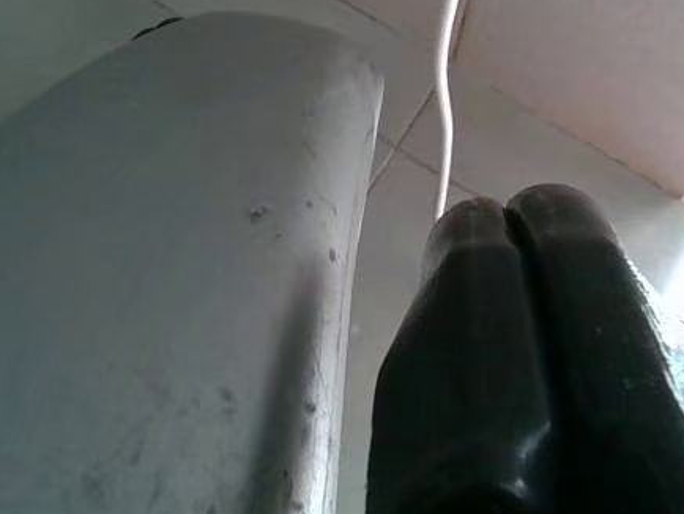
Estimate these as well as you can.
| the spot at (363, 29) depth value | 0.518 m |
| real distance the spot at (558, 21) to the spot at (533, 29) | 0.028 m |
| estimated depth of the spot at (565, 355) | 0.058 m |
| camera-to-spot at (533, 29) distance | 0.418 m |
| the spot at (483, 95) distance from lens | 0.514 m |
